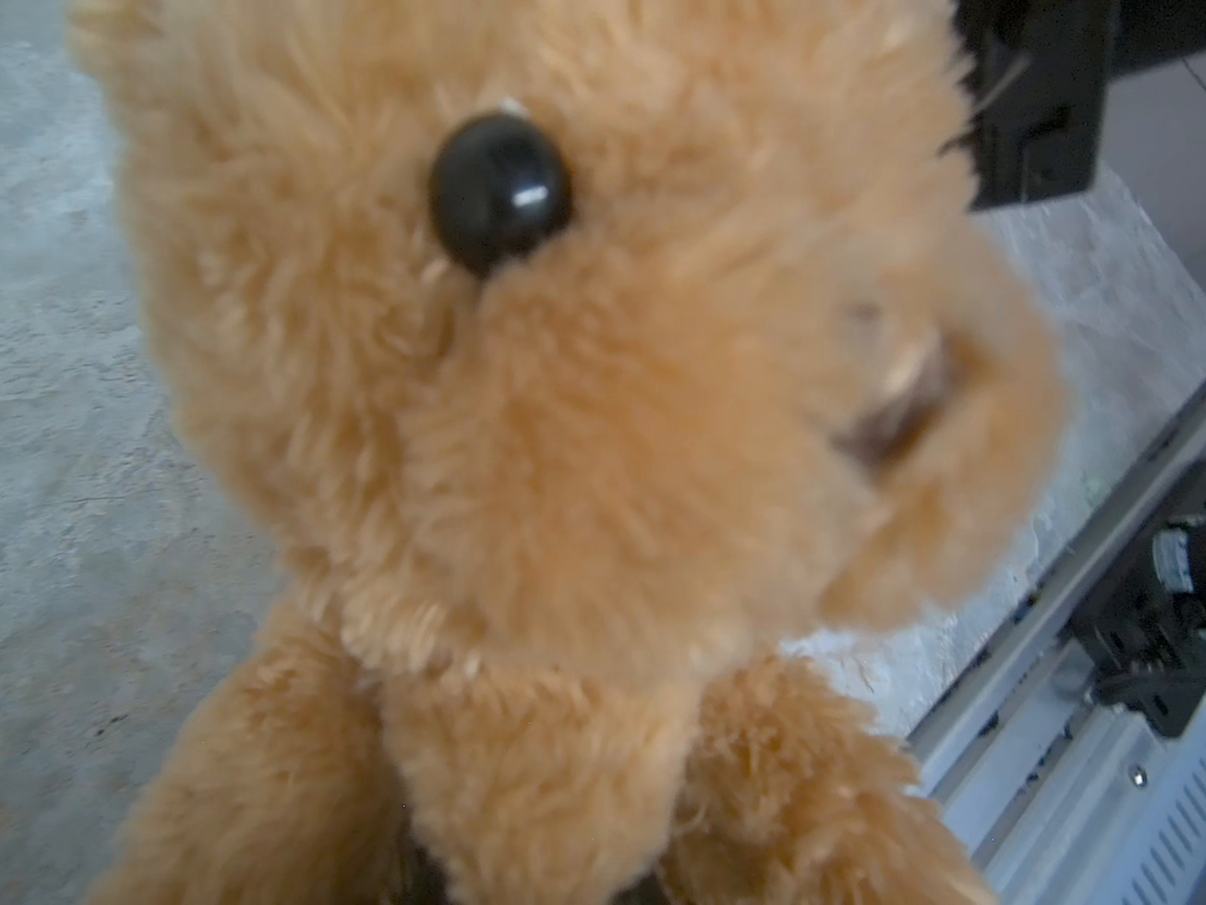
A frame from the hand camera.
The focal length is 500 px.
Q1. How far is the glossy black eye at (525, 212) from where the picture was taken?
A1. Maybe 2.0 in.

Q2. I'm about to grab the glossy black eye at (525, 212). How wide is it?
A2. My estimate is 0.6 in.

